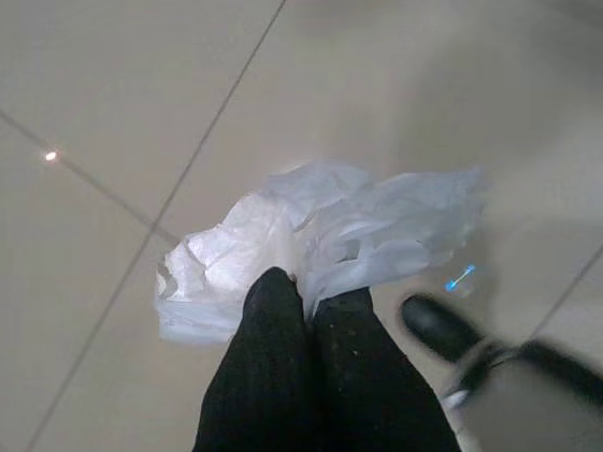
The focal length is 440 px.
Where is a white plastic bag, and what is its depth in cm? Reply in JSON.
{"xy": [341, 231], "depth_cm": 9.3}
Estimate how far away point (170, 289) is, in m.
0.135
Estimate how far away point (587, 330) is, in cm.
56.4
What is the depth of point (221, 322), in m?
0.127
